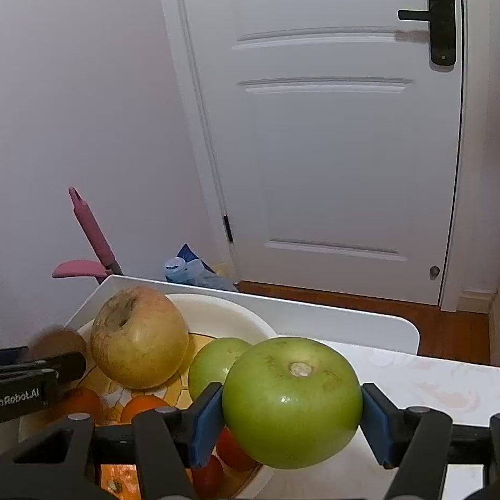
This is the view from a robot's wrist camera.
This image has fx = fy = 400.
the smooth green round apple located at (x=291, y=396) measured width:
4.5 centimetres
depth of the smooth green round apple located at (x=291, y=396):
11.6 centimetres
